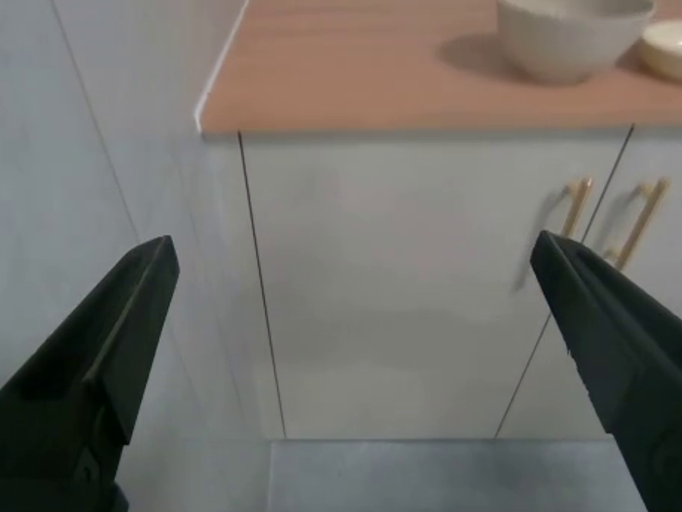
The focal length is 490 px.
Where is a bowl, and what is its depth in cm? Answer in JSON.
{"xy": [566, 34], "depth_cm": 42.0}
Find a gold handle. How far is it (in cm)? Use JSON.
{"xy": [652, 191], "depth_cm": 50.3}
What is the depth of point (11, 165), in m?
0.181
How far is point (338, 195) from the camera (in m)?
0.495
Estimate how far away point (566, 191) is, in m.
0.507
